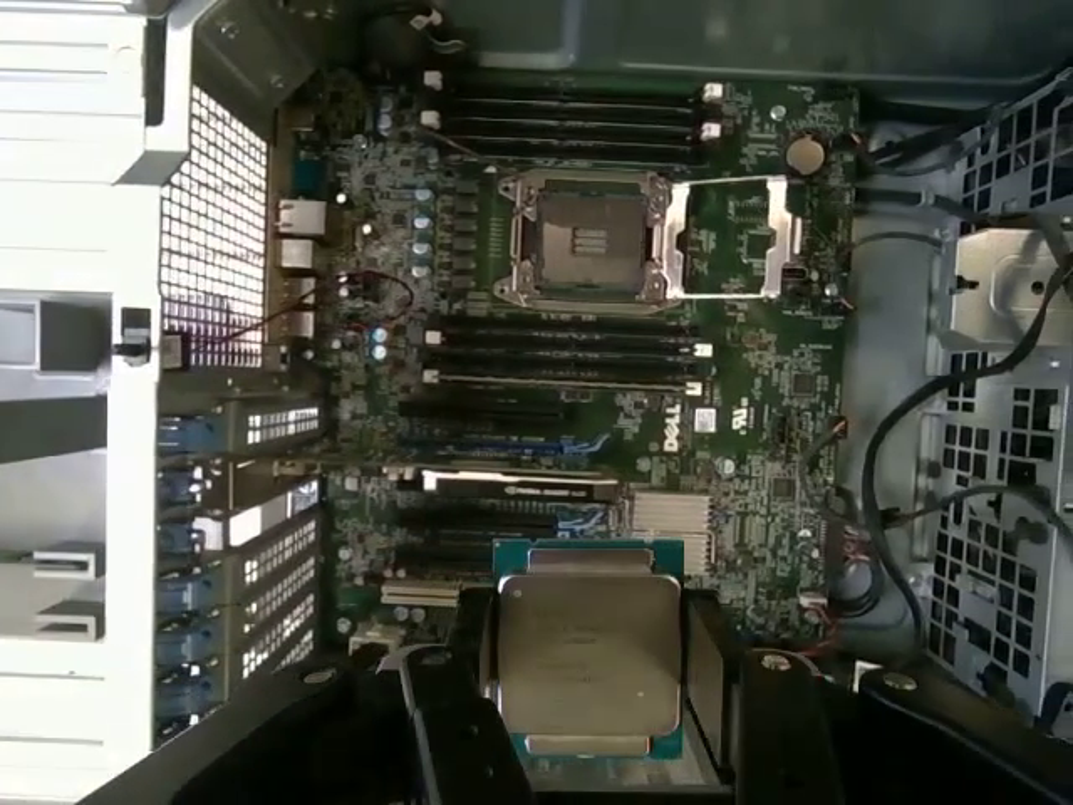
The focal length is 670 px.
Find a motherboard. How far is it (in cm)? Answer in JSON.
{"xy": [582, 306], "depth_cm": 36.2}
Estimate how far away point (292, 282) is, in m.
0.34
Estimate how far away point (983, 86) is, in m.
0.35
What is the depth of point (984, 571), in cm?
33.2
